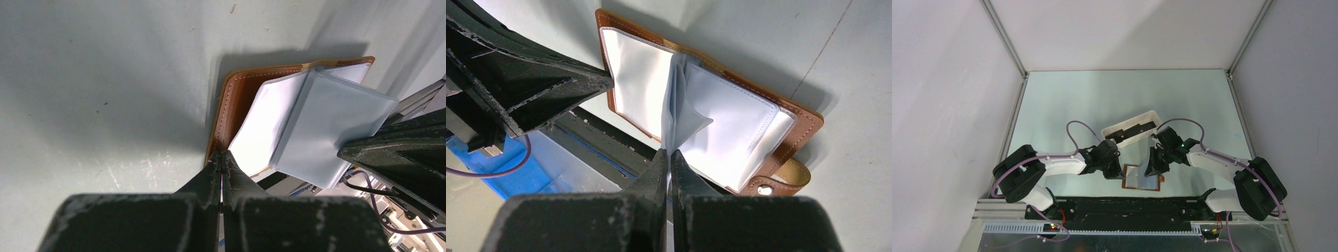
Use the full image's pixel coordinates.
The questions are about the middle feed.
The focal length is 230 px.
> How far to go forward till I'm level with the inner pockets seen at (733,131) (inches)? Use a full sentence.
The approach depth from the fingertips to the inner pockets seen at (733,131) is about 0.3 in.
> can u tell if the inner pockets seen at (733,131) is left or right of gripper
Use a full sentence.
To bring the tool in line with the inner pockets seen at (733,131), nudge it right.
